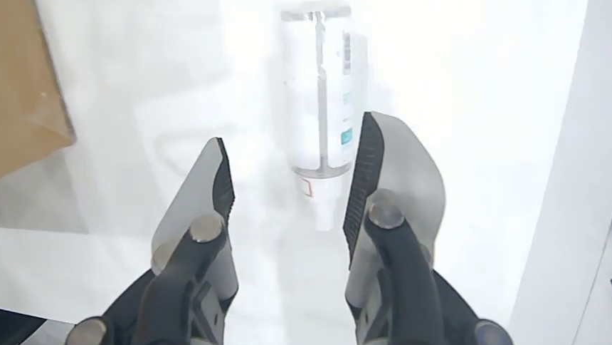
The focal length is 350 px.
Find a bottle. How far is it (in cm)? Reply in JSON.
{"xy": [317, 27], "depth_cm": 17.5}
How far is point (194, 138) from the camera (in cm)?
25.6
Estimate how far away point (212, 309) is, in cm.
7.9
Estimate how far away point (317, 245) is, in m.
0.269
